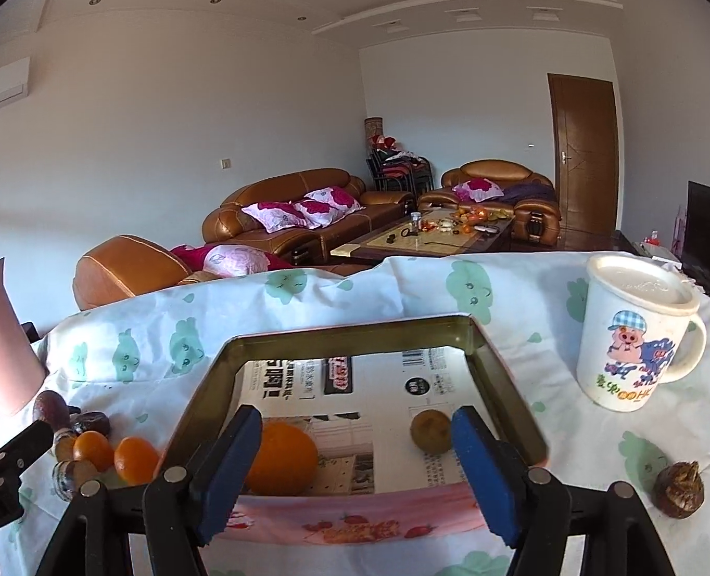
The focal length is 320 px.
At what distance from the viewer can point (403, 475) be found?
16.1 cm

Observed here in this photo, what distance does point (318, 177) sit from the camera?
328.6 cm

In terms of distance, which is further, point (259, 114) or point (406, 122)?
point (406, 122)

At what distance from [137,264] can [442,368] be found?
4.093 feet

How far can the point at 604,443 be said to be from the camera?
14.7 cm

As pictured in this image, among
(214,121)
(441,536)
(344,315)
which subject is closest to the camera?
(441,536)

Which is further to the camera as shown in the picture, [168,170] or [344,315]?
[168,170]

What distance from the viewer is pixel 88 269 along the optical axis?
42.71 inches

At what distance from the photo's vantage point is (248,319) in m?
0.291

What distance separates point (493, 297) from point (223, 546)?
28.8cm

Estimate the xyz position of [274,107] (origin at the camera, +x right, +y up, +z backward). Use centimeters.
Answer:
(-84.3, 195.4, -296.3)

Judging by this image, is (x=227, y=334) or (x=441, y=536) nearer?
(x=441, y=536)

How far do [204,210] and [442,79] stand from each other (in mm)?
3438

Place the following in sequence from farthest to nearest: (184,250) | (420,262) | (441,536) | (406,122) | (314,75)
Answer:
(406,122) → (314,75) → (184,250) → (420,262) → (441,536)

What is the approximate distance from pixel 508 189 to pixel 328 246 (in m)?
2.151

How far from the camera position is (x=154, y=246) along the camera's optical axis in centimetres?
116.1

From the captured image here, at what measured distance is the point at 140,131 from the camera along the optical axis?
187.1 centimetres

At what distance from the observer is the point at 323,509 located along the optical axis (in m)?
0.110

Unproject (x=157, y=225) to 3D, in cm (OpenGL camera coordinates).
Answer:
(-155.0, 53.7, -216.2)

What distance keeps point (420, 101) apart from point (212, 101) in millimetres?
2768

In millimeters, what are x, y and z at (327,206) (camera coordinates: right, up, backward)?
(-249, 741, -2833)

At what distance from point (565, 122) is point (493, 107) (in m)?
0.963

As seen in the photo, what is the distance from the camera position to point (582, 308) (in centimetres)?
25.3
